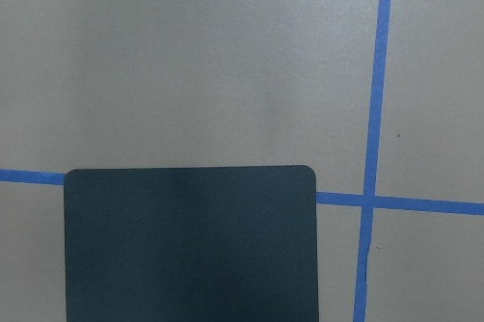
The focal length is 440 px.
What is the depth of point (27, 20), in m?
0.366
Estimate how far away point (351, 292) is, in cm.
37.4
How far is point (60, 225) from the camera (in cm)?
36.9
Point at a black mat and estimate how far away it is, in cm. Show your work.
Location: (190, 266)
Edges: (66, 268), (317, 263)
Size in pixels = √((317 − 66)² + (268 − 263)²) = 251 px
True size ≈ 20.9 cm
Depth = focal length × true size / size in pixels = 440 × 20.9 / 251 = 36.6 cm
